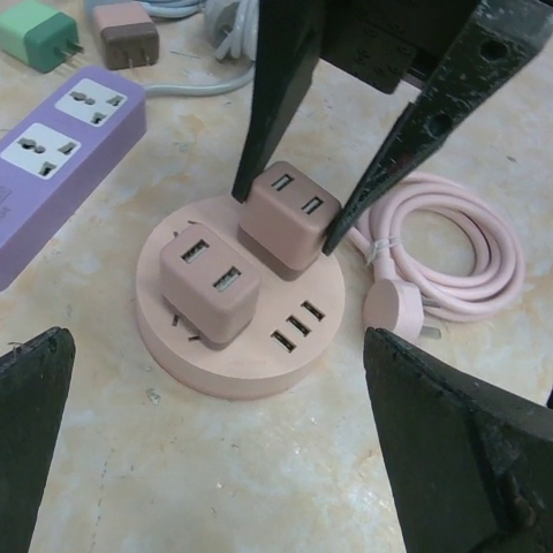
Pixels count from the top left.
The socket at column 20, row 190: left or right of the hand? Left, no doubt.
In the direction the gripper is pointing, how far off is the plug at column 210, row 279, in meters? The plug at column 210, row 279: 0.045 meters.
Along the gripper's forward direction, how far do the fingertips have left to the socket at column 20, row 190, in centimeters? Something like 12.5 centimeters.
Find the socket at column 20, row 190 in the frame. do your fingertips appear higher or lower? In the frame, the fingertips appear lower than the socket at column 20, row 190.
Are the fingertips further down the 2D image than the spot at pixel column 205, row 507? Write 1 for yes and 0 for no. 0.
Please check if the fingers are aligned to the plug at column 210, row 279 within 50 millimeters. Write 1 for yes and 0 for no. 1
